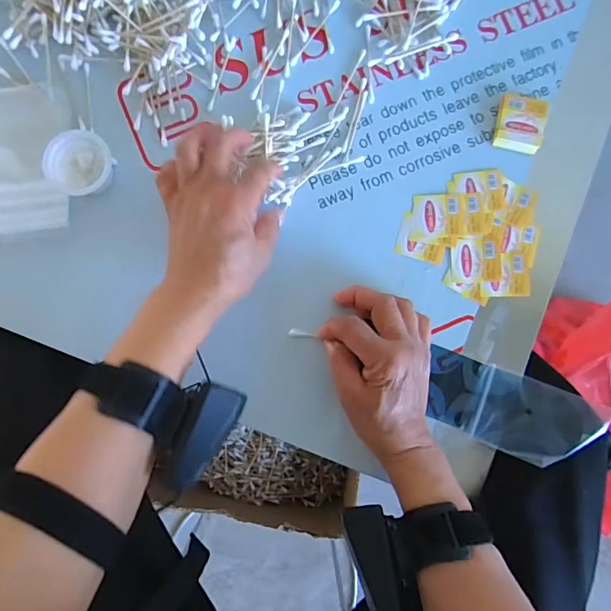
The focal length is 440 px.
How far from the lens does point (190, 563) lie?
381 mm

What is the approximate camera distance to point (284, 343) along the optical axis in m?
0.383

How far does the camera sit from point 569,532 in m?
0.339

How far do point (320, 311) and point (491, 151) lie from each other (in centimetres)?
21.4

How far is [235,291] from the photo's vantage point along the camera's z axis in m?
0.324

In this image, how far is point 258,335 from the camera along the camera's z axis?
0.382 meters

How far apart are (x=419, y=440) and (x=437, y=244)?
170 millimetres

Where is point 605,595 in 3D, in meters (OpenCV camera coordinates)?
(0.580, 0.562, 0.858)

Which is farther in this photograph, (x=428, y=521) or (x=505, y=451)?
(x=505, y=451)

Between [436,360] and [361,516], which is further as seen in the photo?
[436,360]

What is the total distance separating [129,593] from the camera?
0.313 m

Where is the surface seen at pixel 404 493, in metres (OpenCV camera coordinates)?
(0.071, 0.135, 0.319)

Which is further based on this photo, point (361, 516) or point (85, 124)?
point (85, 124)

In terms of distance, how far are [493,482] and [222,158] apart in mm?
342

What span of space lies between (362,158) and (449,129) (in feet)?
0.281

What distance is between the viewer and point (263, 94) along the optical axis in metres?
0.398

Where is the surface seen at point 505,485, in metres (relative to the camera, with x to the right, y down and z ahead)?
(0.166, 0.149, 0.367)

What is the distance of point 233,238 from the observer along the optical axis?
31.1 centimetres

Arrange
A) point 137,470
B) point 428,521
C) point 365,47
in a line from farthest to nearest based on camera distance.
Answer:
point 365,47
point 428,521
point 137,470

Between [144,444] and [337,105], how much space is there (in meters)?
0.324

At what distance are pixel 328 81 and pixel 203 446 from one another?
0.330 metres

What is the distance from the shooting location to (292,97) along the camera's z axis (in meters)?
0.402

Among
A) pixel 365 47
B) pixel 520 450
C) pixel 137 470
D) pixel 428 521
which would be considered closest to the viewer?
pixel 137 470
